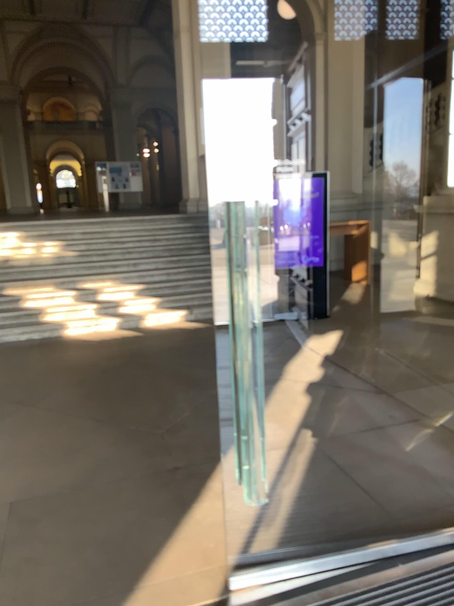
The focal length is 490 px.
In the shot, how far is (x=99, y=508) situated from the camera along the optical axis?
99.2 inches

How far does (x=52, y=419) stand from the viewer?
3.61m

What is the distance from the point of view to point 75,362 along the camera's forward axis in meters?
4.81

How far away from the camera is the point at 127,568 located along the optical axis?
2098mm

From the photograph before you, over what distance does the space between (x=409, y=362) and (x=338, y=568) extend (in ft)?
9.28

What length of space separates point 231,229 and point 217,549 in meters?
1.42

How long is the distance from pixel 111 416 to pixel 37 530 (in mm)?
1273

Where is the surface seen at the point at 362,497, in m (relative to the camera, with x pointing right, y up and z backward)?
(0.70, -1.03, -2.53)

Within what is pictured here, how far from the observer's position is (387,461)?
286cm

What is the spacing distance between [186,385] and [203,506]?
5.56ft

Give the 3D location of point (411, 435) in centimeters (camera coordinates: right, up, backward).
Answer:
(119, -89, -316)

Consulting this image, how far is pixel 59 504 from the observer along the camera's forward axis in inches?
101

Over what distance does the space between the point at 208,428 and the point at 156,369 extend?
52.6 inches

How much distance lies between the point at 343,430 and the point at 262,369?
136 centimetres

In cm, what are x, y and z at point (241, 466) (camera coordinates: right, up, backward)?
(9, -97, -281)

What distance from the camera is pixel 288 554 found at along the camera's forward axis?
213cm

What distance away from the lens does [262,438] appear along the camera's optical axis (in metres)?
3.16

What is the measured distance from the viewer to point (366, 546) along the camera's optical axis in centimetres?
218
